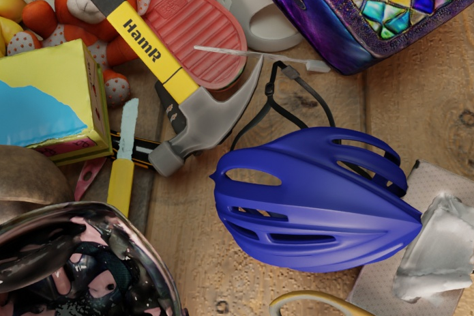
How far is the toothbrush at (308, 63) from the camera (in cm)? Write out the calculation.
Edges: (193, 48), (330, 68)
Real size across the view ≈ 16.5 cm
Apparent size = √((330 − 193)² + (68 − 48)²) = 138 px
Focal length ≈ 630 px
Depth = focal length × real size ÷ apparent size = 630 × 16.5 ÷ 138 = 75.3 cm
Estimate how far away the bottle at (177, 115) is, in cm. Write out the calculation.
Edges: (156, 81), (196, 154)
Real size across the view ≈ 10.2 cm
Apparent size = √((196 − 156)² + (154 − 81)²) = 83 px
Depth = focal length × real size ÷ apparent size = 630 × 10.2 ÷ 83 = 77.4 cm
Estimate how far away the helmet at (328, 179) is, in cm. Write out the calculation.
Edges: (239, 131), (392, 255)
Real size across the view ≈ 19.8 cm
Apparent size = √((392 − 239)² + (255 − 131)²) = 197 px
Depth = focal length × real size ÷ apparent size = 630 × 19.8 ÷ 197 = 63.3 cm
